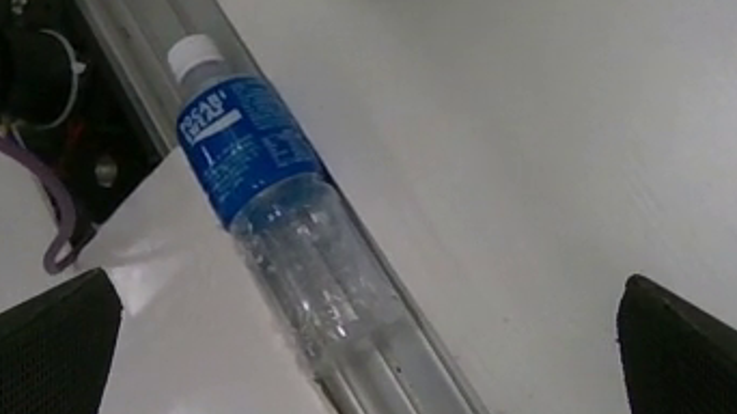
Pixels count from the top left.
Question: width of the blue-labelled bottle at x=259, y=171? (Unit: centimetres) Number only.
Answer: 6.2

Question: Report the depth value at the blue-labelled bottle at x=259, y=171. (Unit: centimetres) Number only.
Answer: 44.8

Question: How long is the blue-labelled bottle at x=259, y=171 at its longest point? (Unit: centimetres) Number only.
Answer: 20.7

